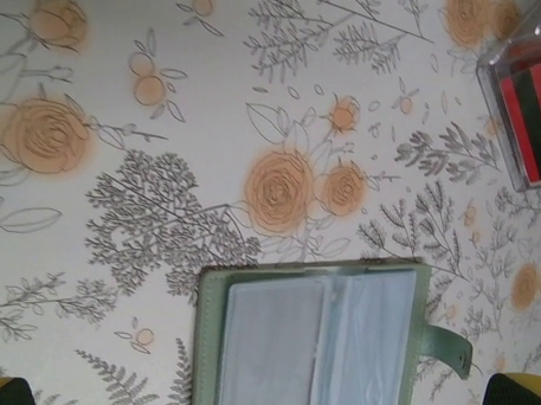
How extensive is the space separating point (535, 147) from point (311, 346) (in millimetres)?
213

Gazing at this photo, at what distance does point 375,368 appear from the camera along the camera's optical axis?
271mm

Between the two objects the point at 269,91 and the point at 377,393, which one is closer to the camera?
the point at 269,91

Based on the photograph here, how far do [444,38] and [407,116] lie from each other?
5.4 centimetres

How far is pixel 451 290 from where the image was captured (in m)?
0.318

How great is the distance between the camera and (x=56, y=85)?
0.534ft

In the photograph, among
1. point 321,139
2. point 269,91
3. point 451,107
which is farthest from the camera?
point 451,107

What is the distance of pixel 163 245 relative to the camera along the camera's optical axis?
0.634 feet

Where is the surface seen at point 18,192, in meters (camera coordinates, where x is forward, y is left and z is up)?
(0.159, 0.089, 0.004)

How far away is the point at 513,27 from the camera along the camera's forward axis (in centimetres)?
31.9

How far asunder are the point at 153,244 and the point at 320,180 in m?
0.093

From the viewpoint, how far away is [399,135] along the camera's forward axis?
0.269 metres

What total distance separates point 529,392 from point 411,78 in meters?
0.219

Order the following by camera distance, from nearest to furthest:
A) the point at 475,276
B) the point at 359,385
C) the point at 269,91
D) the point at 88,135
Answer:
the point at 88,135 < the point at 269,91 < the point at 359,385 < the point at 475,276

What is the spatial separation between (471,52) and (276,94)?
15.3 cm

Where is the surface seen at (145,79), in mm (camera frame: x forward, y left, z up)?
(181, 49, 48)

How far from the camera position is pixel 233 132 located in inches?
8.12

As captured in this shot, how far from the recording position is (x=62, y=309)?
0.563 feet

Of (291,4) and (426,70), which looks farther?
(426,70)

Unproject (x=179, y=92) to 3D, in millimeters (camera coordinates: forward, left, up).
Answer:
(190, 38, 45)

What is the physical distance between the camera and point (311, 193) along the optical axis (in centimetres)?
23.6

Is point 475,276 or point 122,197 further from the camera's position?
point 475,276

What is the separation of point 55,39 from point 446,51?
221 millimetres
